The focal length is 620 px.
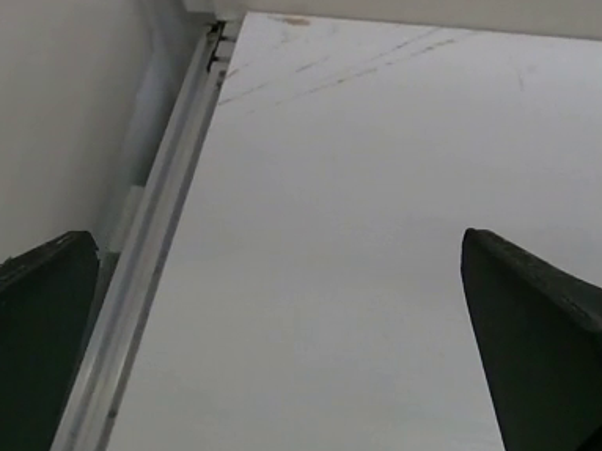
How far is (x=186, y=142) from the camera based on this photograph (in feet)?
1.955

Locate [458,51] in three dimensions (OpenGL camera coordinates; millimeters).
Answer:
(159, 177, -611)

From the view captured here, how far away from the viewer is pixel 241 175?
56.6 cm

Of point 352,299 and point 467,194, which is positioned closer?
point 352,299

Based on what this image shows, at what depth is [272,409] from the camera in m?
0.473

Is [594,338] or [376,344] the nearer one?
[594,338]

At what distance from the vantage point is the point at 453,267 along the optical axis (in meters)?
0.510

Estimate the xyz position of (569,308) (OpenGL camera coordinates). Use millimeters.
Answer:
(41, -12, -94)

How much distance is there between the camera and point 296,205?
0.547 meters

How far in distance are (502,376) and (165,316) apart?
0.417m

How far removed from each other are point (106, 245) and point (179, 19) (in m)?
0.274

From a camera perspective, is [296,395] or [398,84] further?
[398,84]

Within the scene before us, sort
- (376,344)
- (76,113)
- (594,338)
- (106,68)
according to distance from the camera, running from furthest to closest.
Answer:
(106,68)
(76,113)
(376,344)
(594,338)

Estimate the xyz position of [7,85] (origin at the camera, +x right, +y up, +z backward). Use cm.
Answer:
(-20.4, 9.7, -41.7)

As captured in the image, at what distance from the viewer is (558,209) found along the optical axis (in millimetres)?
526

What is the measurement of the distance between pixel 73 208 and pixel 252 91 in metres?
0.204

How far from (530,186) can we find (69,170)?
1.314 ft

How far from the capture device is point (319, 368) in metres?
0.484

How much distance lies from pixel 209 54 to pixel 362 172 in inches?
9.50

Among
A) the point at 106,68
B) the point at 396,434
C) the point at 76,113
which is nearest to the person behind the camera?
the point at 396,434

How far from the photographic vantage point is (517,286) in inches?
4.47

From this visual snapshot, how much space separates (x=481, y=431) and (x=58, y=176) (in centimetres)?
38.5

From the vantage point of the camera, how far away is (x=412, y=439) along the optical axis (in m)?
0.456
